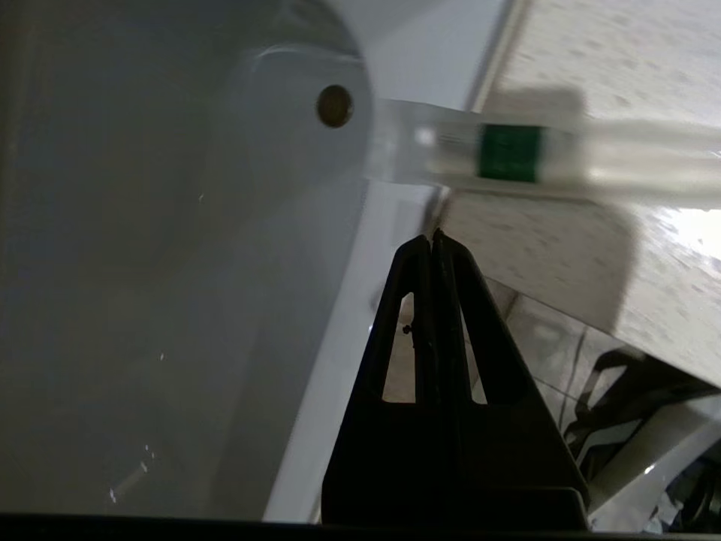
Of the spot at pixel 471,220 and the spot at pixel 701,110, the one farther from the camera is the spot at pixel 471,220.
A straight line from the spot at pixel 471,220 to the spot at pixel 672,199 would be 87 millimeters long.
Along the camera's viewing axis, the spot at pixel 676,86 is 190 millimeters out.
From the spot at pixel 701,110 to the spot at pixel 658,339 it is 97 millimeters.
